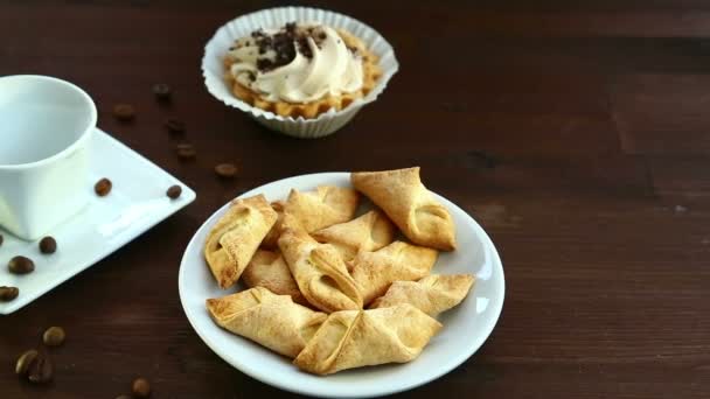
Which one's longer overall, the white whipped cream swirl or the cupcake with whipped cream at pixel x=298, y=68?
It's the cupcake with whipped cream.

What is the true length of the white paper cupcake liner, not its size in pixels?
It's about 0.09 metres long.

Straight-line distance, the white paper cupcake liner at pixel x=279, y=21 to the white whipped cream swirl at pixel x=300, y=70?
0.06 metres

